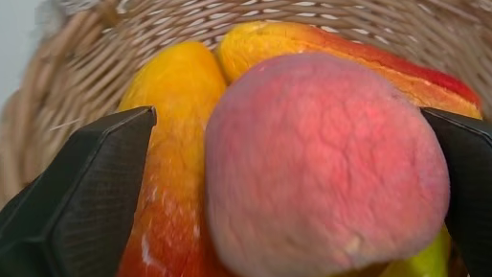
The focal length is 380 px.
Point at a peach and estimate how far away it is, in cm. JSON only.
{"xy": [326, 177], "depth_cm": 7.3}
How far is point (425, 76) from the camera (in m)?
0.147
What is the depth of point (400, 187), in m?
0.075
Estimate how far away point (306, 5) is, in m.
0.222
